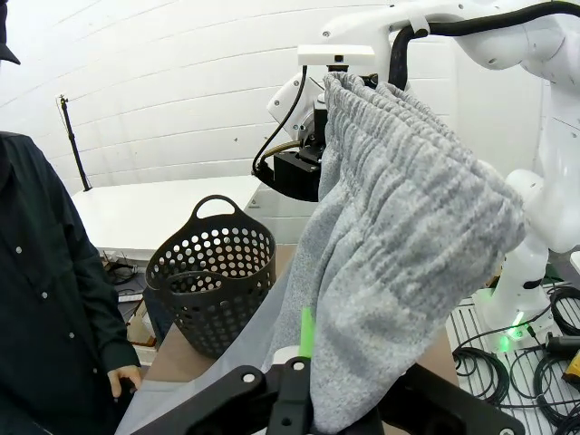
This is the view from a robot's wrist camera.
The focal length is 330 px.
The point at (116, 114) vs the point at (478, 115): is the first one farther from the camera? yes
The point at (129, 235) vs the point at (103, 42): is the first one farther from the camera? no
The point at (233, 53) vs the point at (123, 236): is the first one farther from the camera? yes
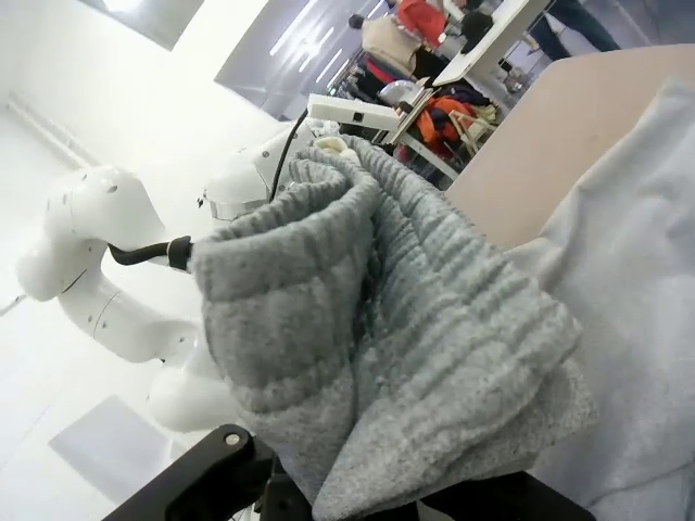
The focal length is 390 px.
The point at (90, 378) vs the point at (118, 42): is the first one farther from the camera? no
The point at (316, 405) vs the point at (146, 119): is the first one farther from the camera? no
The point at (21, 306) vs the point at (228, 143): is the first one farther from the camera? no
